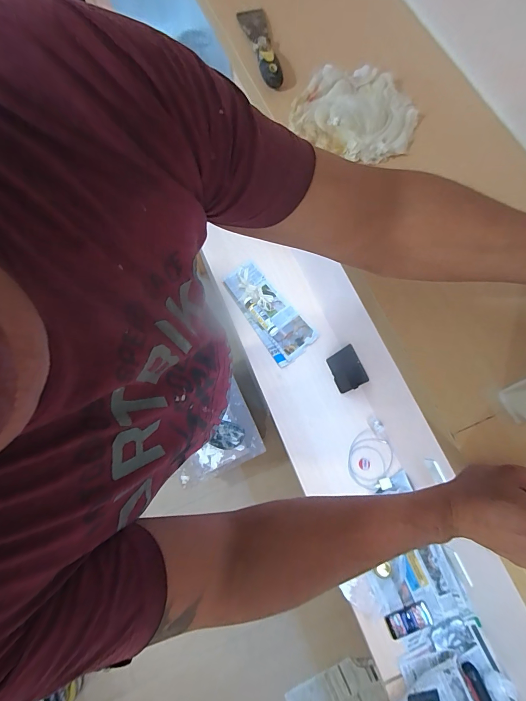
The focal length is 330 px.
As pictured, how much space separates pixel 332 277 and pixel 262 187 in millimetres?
1142

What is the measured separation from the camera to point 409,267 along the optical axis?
1.116 feet

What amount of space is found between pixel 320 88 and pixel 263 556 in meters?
0.635

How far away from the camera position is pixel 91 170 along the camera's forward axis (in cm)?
17.3

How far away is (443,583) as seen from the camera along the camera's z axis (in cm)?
118.2

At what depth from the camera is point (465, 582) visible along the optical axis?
1.136 metres

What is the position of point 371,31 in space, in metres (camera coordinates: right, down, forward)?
(0.201, -0.592, 0.614)

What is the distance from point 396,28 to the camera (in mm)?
577

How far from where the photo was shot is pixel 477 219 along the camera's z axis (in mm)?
312

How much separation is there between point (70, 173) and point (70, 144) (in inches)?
0.53

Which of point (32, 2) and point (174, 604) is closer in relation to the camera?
point (32, 2)

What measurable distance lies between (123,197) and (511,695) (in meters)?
1.718

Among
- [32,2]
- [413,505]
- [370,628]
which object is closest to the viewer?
[32,2]

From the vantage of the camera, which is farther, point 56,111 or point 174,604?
point 174,604

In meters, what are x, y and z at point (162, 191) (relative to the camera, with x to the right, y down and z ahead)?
(-0.059, -0.094, 0.194)

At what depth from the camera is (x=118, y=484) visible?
0.242 m

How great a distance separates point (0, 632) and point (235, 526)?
206mm

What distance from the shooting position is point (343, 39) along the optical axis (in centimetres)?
65.5

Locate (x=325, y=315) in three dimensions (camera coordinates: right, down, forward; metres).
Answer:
(0.271, -0.149, 1.425)

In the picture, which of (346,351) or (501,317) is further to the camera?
(346,351)

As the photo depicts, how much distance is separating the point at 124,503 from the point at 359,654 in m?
2.116

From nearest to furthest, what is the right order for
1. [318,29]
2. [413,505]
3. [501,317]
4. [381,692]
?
1. [413,505]
2. [501,317]
3. [318,29]
4. [381,692]

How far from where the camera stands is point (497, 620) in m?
1.089
